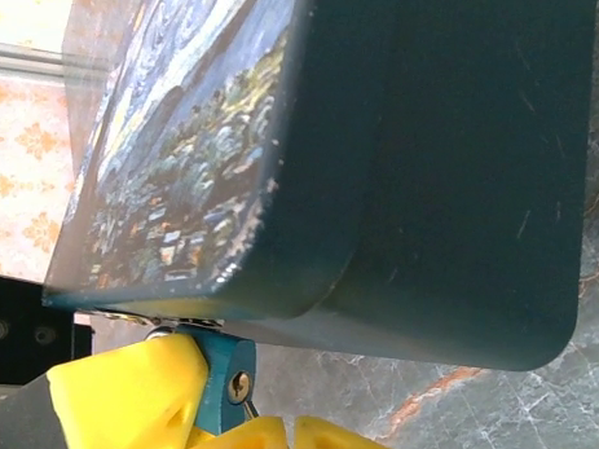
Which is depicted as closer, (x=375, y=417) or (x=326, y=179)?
(x=326, y=179)

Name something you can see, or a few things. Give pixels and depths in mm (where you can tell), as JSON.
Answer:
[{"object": "painted box", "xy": [432, 140]}, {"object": "padlock", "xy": [217, 383], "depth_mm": 124}, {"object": "key", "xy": [249, 406], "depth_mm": 131}]

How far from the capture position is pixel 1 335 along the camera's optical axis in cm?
17.8

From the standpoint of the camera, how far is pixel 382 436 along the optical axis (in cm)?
19.8

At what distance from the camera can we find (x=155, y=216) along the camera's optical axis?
9.2cm

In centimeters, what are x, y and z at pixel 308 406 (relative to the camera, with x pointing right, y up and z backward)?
(0.4, -8.8, -24.0)

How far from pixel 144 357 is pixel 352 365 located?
0.357ft

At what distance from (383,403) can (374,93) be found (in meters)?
0.158

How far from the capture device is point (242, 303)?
0.062 metres

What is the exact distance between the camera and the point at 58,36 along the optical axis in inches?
29.15

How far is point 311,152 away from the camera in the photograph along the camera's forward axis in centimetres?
6.1

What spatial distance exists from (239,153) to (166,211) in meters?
0.027

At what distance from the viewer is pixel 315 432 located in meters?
0.081

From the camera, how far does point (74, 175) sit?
2.478 feet

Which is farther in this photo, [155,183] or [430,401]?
[430,401]

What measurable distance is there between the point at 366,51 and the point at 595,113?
0.306ft

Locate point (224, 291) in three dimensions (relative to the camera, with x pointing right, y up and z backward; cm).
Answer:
(-0.9, -0.8, -6.0)

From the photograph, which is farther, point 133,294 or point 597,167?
point 597,167
